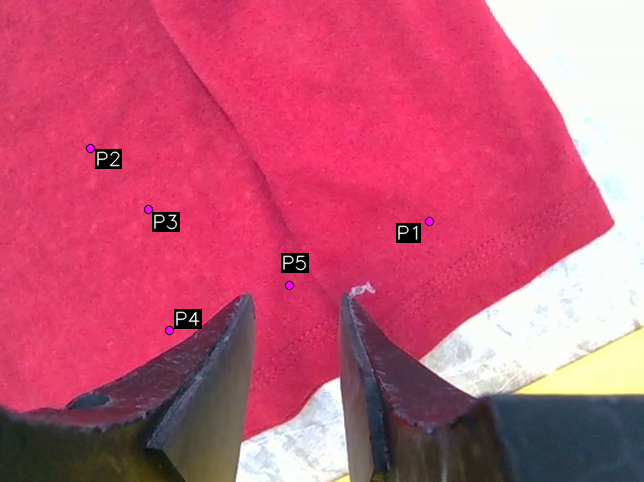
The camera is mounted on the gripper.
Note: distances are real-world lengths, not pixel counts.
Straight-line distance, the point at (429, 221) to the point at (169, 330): 12.1 cm.
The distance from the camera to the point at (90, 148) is 20.0 cm.
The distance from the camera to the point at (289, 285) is 22.2 cm.
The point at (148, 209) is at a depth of 20.8 cm.
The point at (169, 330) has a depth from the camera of 22.0 cm.
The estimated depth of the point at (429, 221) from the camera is 21.9 cm.
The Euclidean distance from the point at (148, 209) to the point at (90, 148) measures 3.2 cm.
